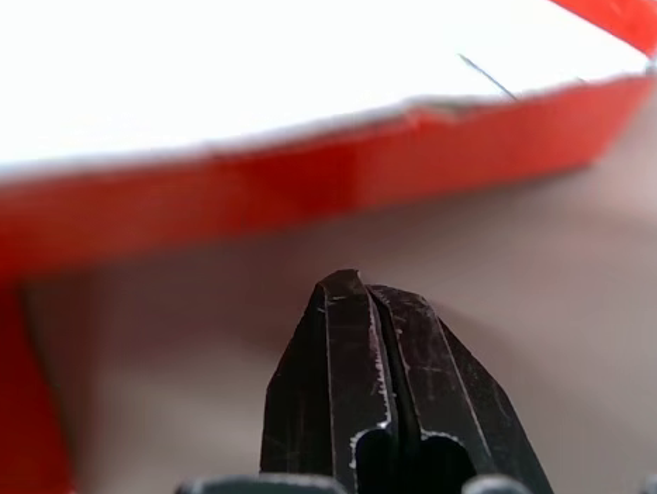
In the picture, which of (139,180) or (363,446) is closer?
(363,446)

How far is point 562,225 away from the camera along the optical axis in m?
0.107

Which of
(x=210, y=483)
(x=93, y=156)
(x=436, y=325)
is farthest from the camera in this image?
(x=93, y=156)

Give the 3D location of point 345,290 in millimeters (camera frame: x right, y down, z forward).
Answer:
(3, 7, 83)

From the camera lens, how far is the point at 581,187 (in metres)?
0.108

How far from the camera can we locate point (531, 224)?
0.353 feet

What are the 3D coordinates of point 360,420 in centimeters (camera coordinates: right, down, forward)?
(0.4, 1.9, 6.0)

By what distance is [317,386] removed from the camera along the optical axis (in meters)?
0.065

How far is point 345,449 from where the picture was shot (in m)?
0.057

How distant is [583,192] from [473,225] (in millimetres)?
22

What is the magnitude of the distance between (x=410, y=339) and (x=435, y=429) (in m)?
0.015

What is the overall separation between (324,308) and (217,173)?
32mm

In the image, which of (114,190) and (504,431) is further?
(114,190)

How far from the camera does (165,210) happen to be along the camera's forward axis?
99 millimetres

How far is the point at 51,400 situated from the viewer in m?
0.103

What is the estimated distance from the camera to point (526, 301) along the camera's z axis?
101 millimetres

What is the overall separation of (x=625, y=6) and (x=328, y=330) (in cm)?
8.8

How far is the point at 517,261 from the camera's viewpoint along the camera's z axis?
0.105 m

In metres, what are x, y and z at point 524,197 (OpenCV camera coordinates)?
(0.038, -0.010, 0.109)

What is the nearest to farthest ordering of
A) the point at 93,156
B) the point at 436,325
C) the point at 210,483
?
1. the point at 210,483
2. the point at 436,325
3. the point at 93,156
